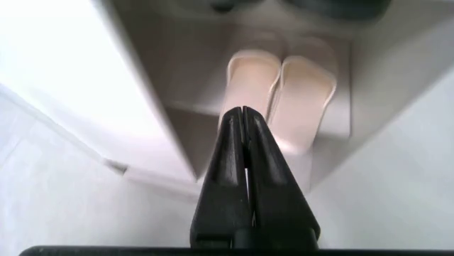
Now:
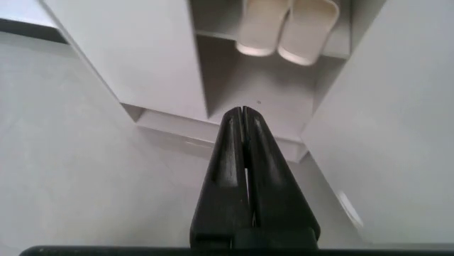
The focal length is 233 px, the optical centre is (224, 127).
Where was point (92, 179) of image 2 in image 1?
[73, 235]
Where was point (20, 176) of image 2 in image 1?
out of view
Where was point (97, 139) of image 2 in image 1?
[81, 188]
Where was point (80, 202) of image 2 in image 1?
out of view
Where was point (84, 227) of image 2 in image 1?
out of view
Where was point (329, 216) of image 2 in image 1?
out of view
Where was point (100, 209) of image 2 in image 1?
out of view
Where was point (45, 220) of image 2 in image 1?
out of view
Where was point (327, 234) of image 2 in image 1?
out of view
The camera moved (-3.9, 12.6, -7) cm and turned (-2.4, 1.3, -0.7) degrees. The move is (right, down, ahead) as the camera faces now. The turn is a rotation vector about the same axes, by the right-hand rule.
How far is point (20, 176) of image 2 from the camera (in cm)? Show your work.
In image 1: out of view, so can't triangulate
Estimated depth ~ 83.6 cm
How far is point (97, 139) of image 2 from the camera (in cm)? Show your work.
In image 1: (81, 188)
Lens distortion: small
Without the rotation = (81, 188) rotated by (2.4, -1.3, 0.7) degrees = (74, 177)
Shift in y = 177 - 139 = 38 px
Pixels from centre = 177 - 127 = 50 px
Depth = (focal length * move down - pixels from centre * move ahead) / shift = (233 * 12.6 - 50 * (-7)) / 38 = (2935.8 - (-350)) / 38 = 3285.8 / 38 = 86.5 cm
